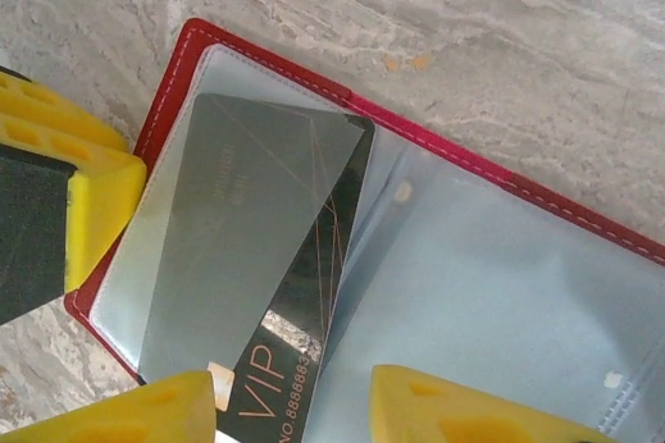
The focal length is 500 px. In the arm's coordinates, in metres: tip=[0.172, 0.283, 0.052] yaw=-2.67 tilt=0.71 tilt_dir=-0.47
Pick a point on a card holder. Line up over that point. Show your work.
Card holder: pixel (260, 54)
Spot straight below the gripper: (357, 357)
Error right in the picture ≈ -0.027 m
Error up in the picture ≈ 0.084 m
Picture right, in the arm's axes = (cos(yaw), sin(yaw)) = (cos(-2.67), sin(-2.67)) = (-0.891, -0.454)
Picture up, in the arm's axes = (-sin(yaw), cos(yaw)) = (0.454, -0.891)
Move = error right × picture right + error up × picture up = -0.027 × (-0.891, -0.454) + 0.084 × (0.454, -0.891) = (0.062, -0.063) m
Goal = tip + move = (0.172, 0.283) + (0.062, -0.063) = (0.234, 0.220) m
Distance to move = √(0.062² + (-0.063)²) = 0.088 m
Lined up before the move (within 0.02 m)? 0.088 ≥ 0.02, so no
